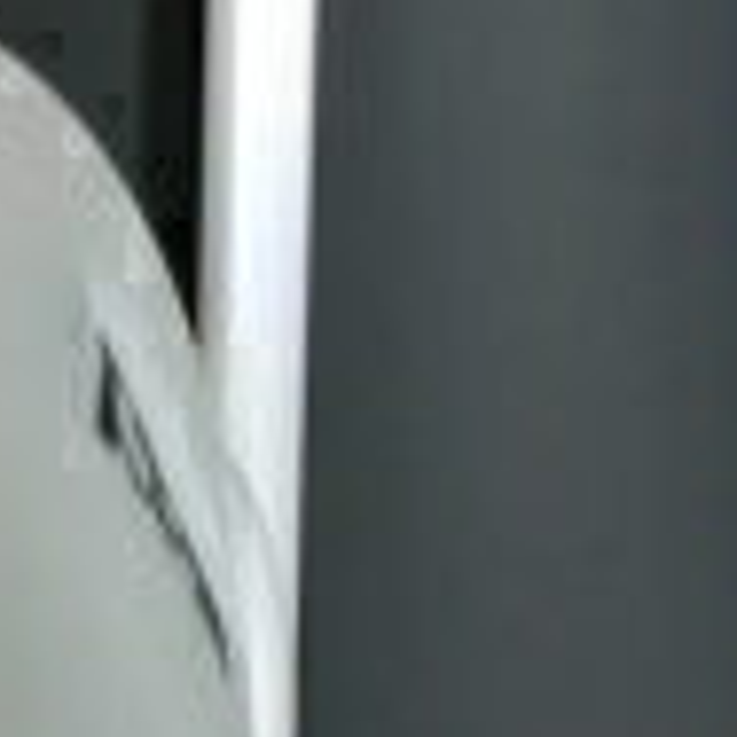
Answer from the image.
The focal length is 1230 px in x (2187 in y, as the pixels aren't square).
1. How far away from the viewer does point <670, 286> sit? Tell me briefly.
Close to 38.6 cm.
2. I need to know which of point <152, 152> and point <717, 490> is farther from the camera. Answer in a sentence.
Point <717, 490> is the more distant one.
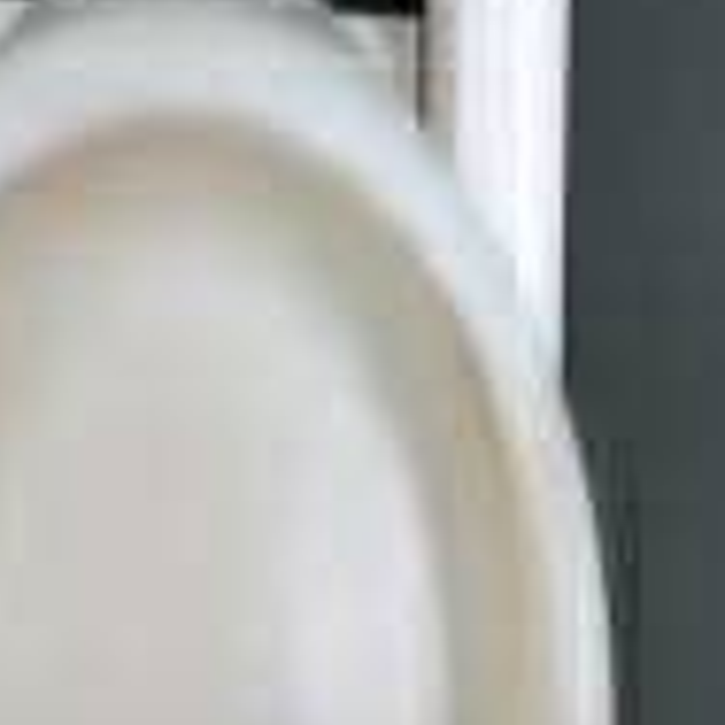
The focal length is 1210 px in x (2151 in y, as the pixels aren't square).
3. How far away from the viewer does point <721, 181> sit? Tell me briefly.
Close to 24.6 cm.
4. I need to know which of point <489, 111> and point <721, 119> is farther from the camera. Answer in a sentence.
Point <721, 119> is the more distant one.
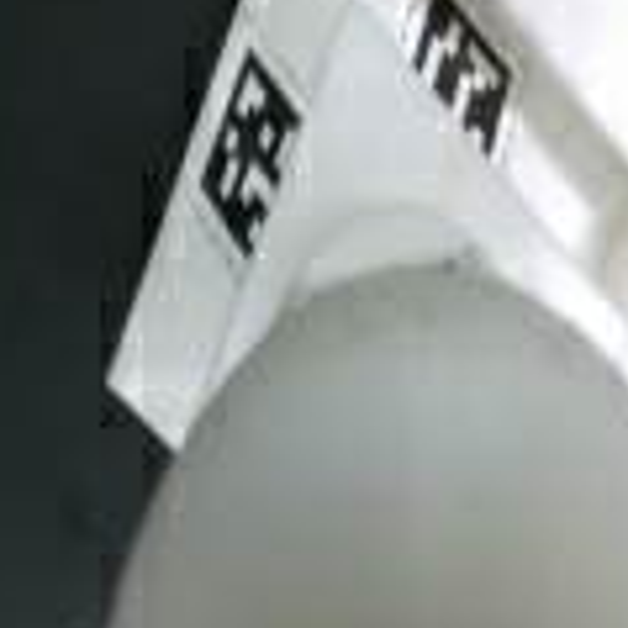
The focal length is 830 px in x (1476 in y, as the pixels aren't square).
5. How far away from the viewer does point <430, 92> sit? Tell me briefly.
Close to 12.5 cm.
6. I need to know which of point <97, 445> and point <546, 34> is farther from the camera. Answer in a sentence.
Point <97, 445> is the more distant one.
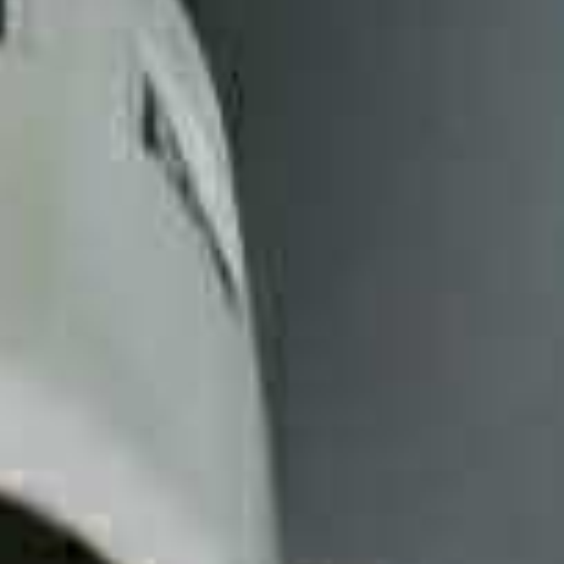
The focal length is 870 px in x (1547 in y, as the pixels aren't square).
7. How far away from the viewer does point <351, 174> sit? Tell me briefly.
Close to 16.7 cm.
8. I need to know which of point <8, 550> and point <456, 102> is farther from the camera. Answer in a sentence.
Point <456, 102> is the more distant one.
